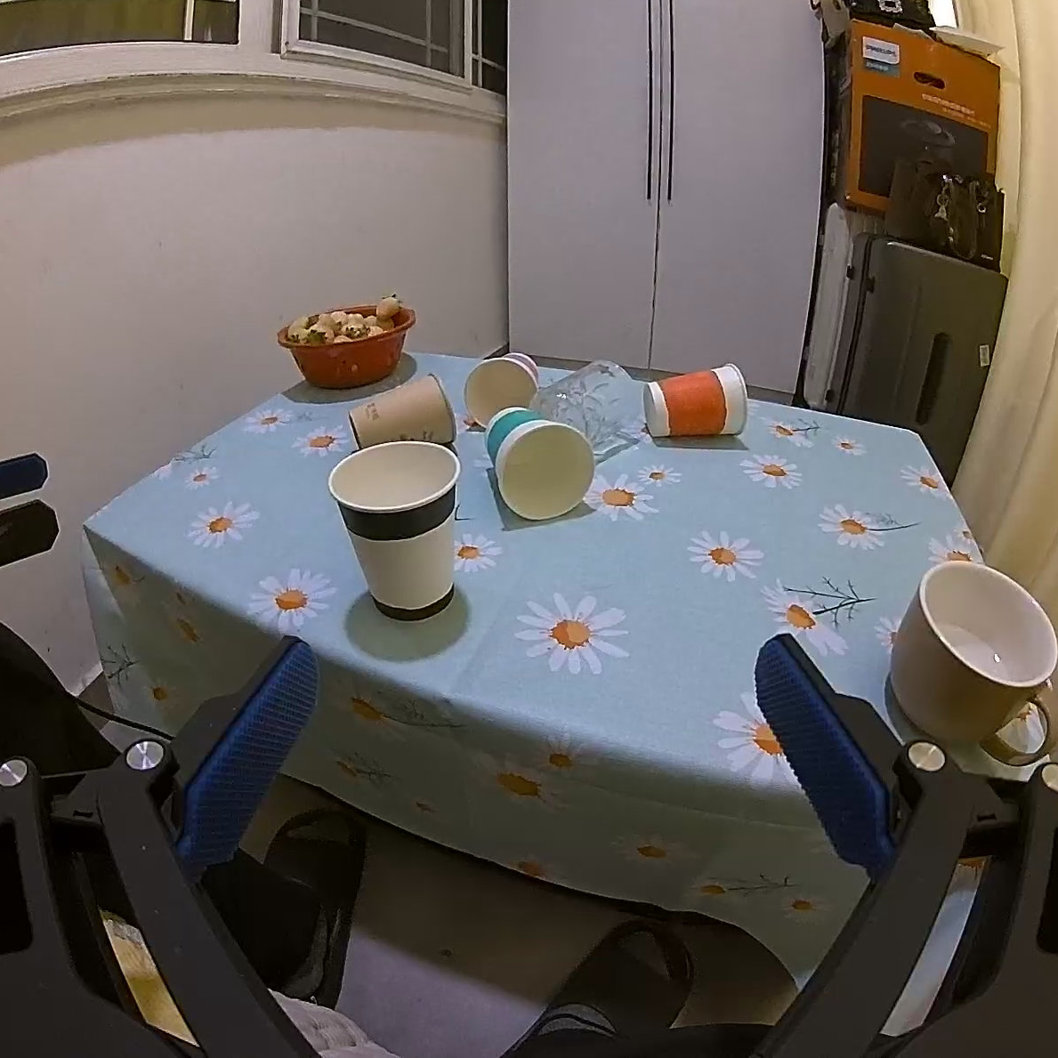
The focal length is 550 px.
- If a detector's box slid from the teal-sleeved cup seen at (541, 461) onto the beige mug seen at (976, 646) by mistake, did it slide right or left? Return JSON.
- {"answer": "right"}
- Suppose the teal-sleeved cup seen at (541, 461) and the beige mug seen at (976, 646) swapped spots. In the image, which side of the beige mug seen at (976, 646) would the teal-sleeved cup seen at (541, 461) then be on: right or left? Return JSON.
- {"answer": "right"}
- To wedge a folded napkin into the gap between the orange cup seen at (705, 400) and the black-banded white cup seen at (398, 561), which side of the orange cup seen at (705, 400) should it go against, from the camera's view: right or left? Return JSON.
- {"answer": "left"}
- Would pushing the black-banded white cup seen at (398, 561) to the right, as seen from the camera, move it toward the orange cup seen at (705, 400)? Return JSON.
- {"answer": "yes"}
- Cutting a taut straight cable from the camera to each object, which object, the orange cup seen at (705, 400) or the beige mug seen at (976, 646), gets the shorter cable? Return JSON.
- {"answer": "the beige mug"}
